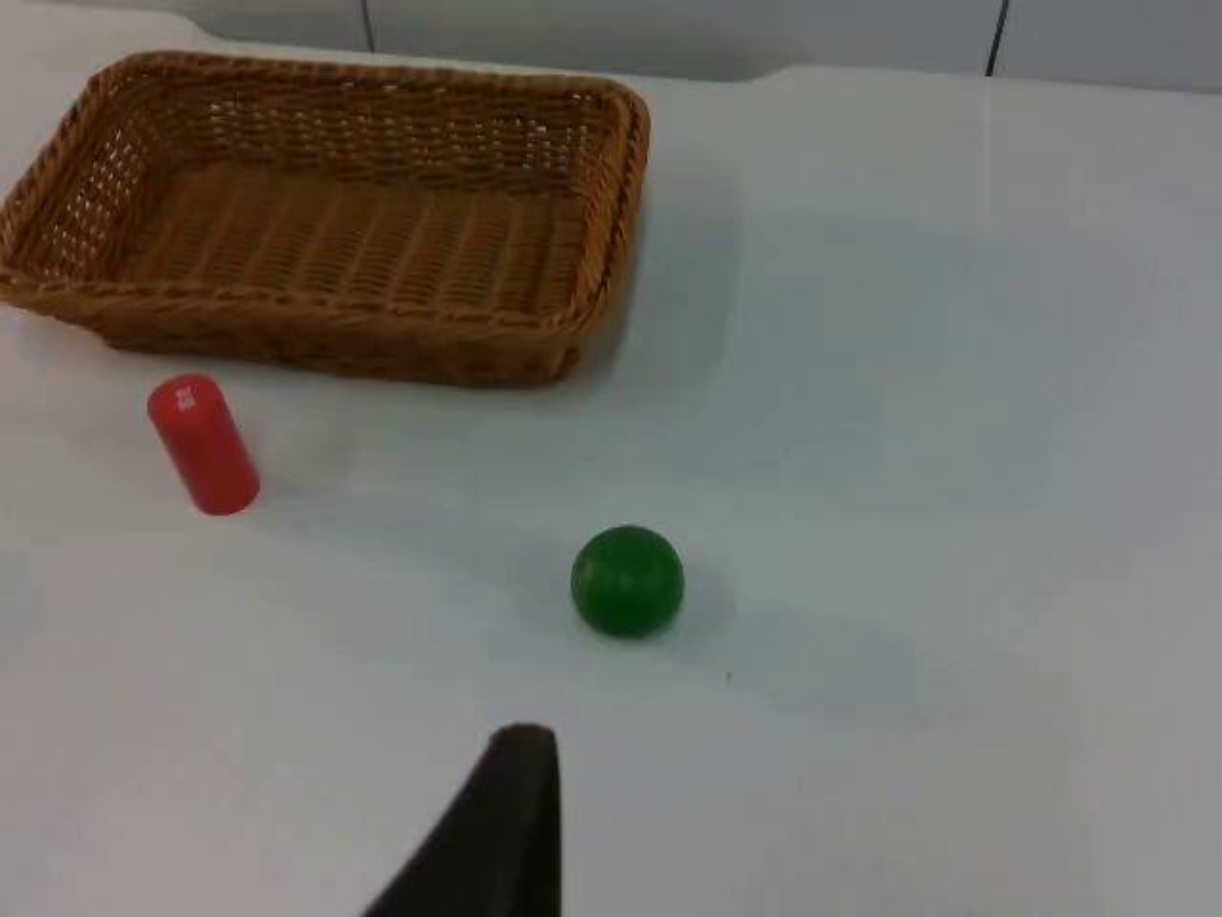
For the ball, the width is 0.04 metres.
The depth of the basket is 0.63 metres.
